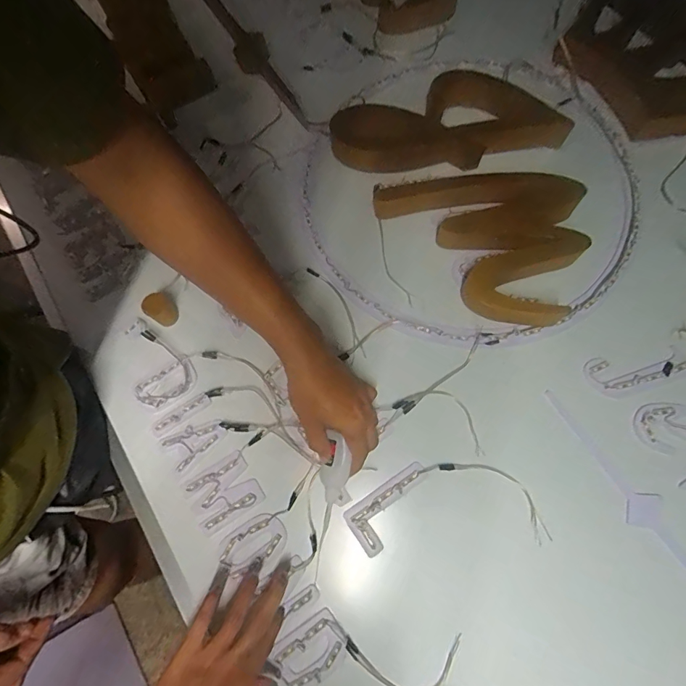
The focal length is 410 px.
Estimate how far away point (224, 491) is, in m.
0.49
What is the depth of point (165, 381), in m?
0.53
